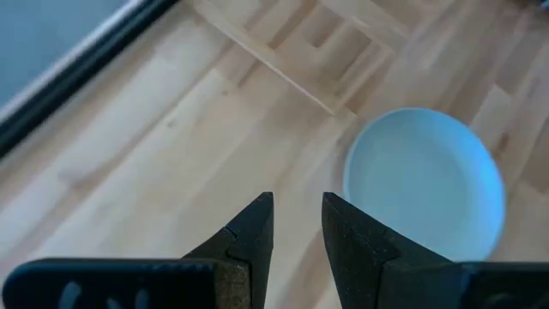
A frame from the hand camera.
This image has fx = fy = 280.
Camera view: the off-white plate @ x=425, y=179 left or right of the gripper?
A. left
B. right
B. right
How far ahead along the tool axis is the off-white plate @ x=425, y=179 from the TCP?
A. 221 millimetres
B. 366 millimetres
A. 221 millimetres
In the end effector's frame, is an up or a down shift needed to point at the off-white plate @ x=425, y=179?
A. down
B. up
A. down
